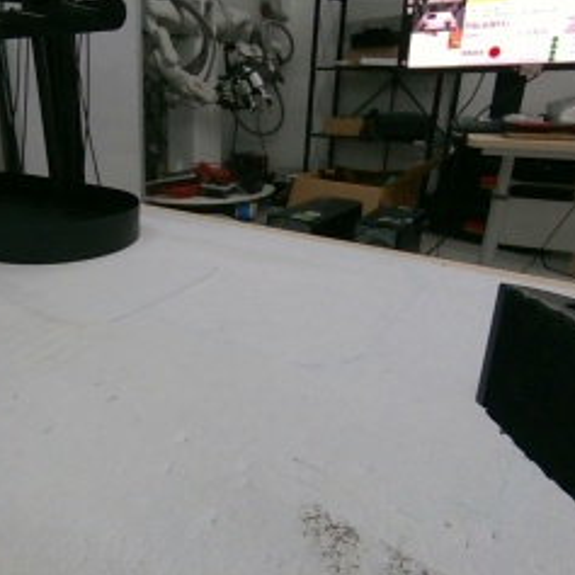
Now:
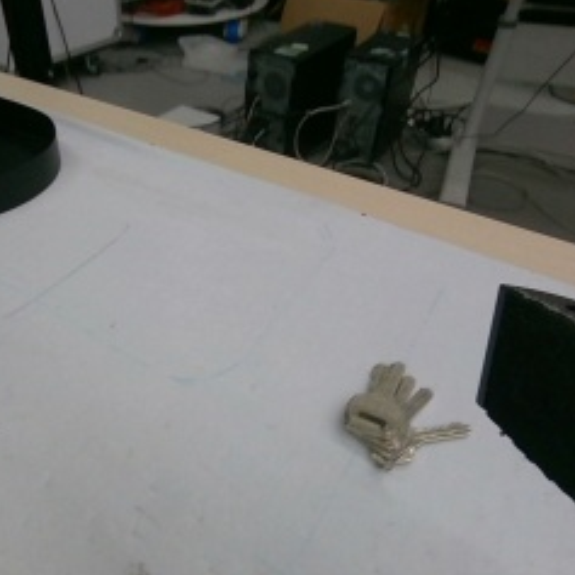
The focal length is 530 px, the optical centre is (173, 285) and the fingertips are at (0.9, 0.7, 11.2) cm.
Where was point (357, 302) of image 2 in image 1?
[467, 316]
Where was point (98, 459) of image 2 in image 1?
[237, 421]
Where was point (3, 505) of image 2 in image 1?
[139, 456]
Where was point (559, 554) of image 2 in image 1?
out of view
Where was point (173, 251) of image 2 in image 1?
[266, 283]
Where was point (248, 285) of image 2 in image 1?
[351, 304]
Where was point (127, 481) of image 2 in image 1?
[276, 438]
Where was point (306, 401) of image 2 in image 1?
[448, 381]
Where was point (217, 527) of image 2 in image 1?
[392, 476]
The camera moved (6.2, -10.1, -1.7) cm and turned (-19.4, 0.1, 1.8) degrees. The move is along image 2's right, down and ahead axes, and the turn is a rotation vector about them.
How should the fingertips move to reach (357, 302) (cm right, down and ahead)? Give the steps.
In image 1: (467, 316)
Lens distortion: small
With the camera's turn undone = (467, 316) rotated by (19.4, -0.1, -1.8) degrees = (476, 123)
Parallax in y = 123 - 302 = -179 px
Pixels from centre = 123 - 285 = -162 px
Depth = (focal length * move down - pixels from centre * move ahead) / parallax = (530 * (-10.1) - (-162) * (-1.7)) / (-179) = (-5353 - 275.4) / (-179) = -5628.4 / (-179) = 31.4 cm
Right of the camera = (x - centre x) * depth / focal length = (357 - 173) * 31.4 / 530 = 10.9 cm
Down from the camera = (y - centre y) * depth / focal length = (302 - 285) * 31.4 / 530 = 1.0 cm
Offset = (right, down, depth) - fingertips = (10.9, 1.0, 31.4) - (0.9, 0.7, 11.2) = (10.0, 0.3, 20.2) cm
Would closing now pinch that exact spot? no
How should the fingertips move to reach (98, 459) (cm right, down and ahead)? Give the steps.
In image 1: (237, 421)
Lens distortion: small
With the camera's turn undone = (237, 421) rotated by (19.4, -0.1, -1.8) degrees = (236, 237)
Parallax in y = 237 - 459 = -222 px
Pixels from centre = 237 - 285 = -48 px
Depth = (focal length * move down - pixels from centre * move ahead) / parallax = (530 * (-10.1) - (-48) * (-1.7)) / (-222) = (-5353 - 81.6) / (-222) = -5434.6 / (-222) = 24.5 cm
Right of the camera = (x - centre x) * depth / focal length = (98 - 173) * 24.5 / 530 = -3.5 cm
Down from the camera = (y - centre y) * depth / focal length = (459 - 285) * 24.5 / 530 = 8.0 cm
Offset = (right, down, depth) - fingertips = (-3.5, 8.0, 24.5) - (0.9, 0.7, 11.2) = (-4.4, 7.3, 13.3) cm
Would closing now pinch that exact spot? no
